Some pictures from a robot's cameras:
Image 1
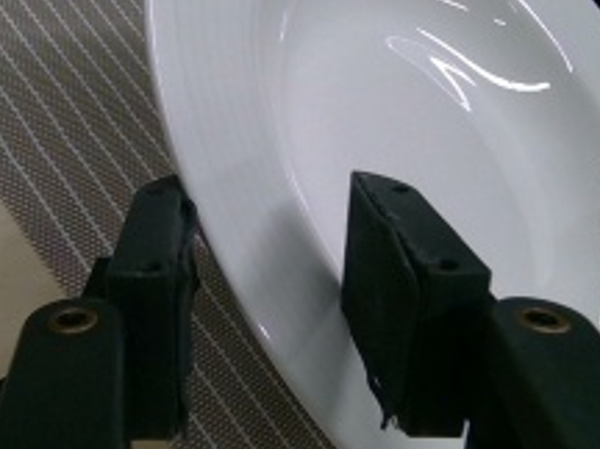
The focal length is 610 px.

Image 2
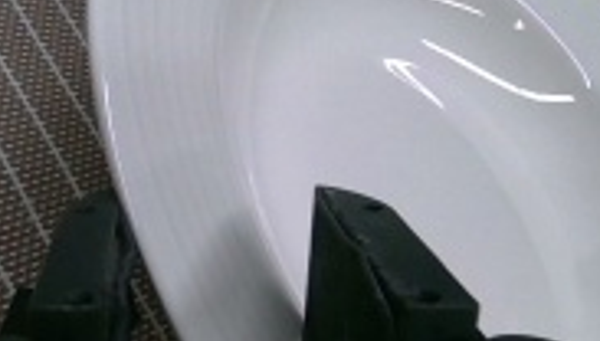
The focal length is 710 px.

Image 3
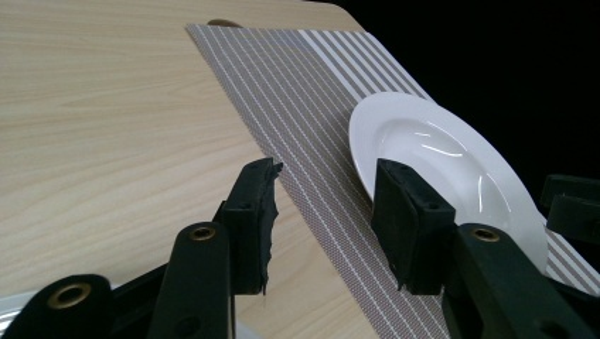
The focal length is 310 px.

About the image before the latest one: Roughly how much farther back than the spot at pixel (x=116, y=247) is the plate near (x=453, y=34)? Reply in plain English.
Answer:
Around 13.3 centimeters, I think.
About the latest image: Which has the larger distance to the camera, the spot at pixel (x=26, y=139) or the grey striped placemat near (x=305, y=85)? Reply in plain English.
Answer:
The grey striped placemat near (x=305, y=85) is farther.
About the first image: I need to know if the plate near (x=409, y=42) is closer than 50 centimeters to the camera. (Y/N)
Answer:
Y
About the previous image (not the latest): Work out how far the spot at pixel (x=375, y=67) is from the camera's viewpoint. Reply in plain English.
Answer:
Its depth is about 20.5 centimeters.
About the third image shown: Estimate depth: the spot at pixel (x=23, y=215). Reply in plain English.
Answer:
Somewhere near 16.7 centimeters.
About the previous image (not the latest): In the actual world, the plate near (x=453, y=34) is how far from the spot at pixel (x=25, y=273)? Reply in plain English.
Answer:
The distance is about 14.4 centimeters.
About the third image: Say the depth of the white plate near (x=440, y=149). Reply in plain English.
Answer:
34.9 centimeters from the camera.
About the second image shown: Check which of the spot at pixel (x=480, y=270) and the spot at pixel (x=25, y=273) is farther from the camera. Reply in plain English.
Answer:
The spot at pixel (x=480, y=270) is the farther one.
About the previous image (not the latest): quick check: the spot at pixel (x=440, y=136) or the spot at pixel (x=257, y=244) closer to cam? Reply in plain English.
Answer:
The spot at pixel (x=257, y=244) sits closer.
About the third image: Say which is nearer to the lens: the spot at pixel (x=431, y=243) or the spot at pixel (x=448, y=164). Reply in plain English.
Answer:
Should be the spot at pixel (x=431, y=243).
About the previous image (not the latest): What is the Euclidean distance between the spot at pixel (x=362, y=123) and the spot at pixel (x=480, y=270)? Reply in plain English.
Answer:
Roughly 4.9 centimeters.
